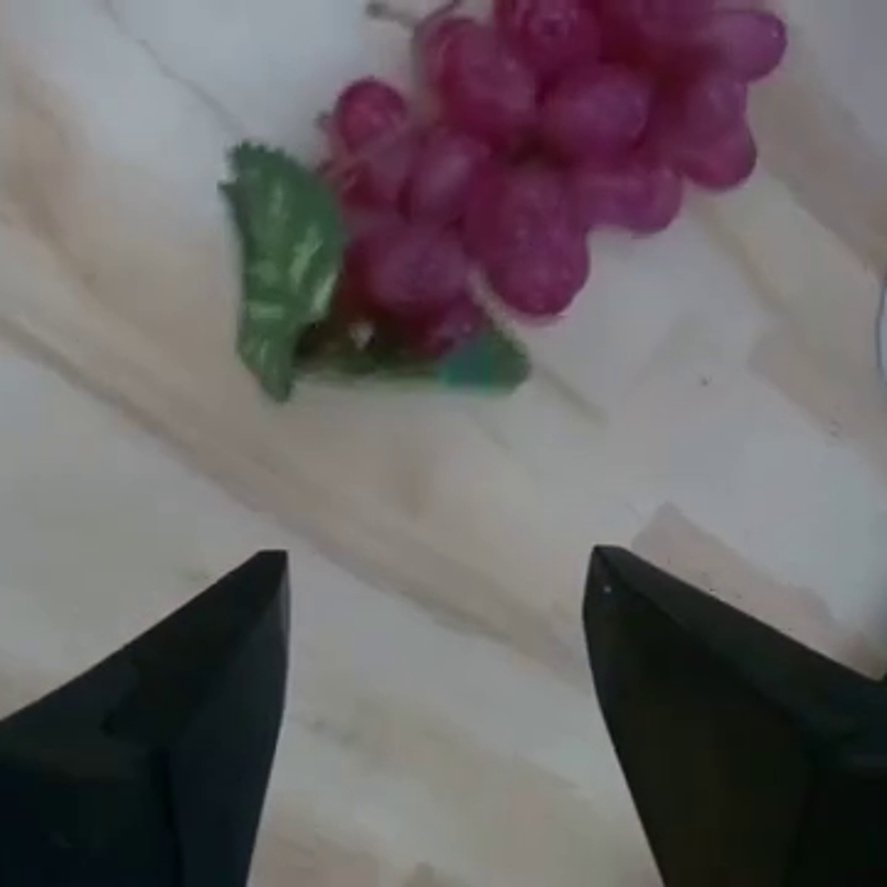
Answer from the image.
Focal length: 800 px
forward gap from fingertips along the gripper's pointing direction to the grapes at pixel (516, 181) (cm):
7.7
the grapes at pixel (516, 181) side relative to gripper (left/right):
right
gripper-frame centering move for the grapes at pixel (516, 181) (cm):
right by 2.0; up by 4.9
